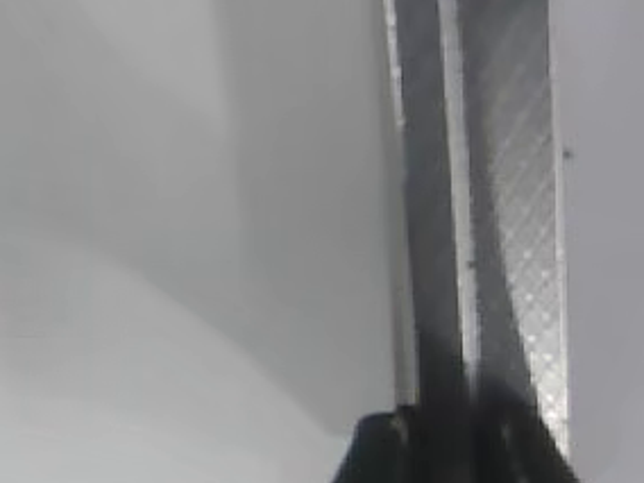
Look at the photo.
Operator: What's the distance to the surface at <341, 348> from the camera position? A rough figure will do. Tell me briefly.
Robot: The camera is 6 in from the surface at <341, 348>.
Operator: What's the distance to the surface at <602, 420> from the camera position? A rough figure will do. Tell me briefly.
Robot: The camera is 6 in from the surface at <602, 420>.
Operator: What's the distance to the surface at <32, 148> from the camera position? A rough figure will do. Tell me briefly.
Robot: The camera is 6 in from the surface at <32, 148>.
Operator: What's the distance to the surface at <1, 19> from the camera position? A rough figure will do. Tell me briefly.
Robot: The camera is 6 in from the surface at <1, 19>.
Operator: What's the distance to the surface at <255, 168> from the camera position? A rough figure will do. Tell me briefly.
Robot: The camera is 6 in from the surface at <255, 168>.
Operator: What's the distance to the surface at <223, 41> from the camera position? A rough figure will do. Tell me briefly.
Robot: The camera is 6 in from the surface at <223, 41>.
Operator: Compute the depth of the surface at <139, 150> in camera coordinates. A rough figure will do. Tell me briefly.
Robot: The depth is 6 in.
